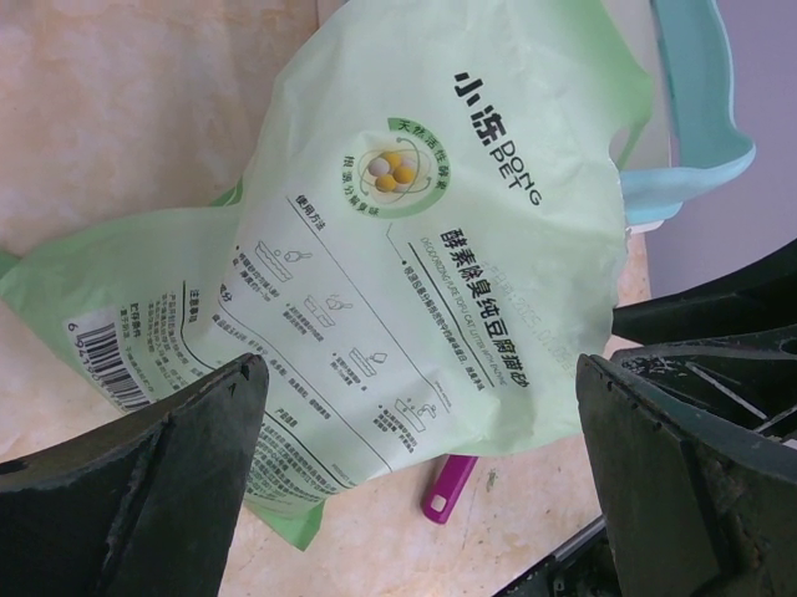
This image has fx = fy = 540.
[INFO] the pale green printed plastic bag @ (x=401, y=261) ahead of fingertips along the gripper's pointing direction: 97 mm.
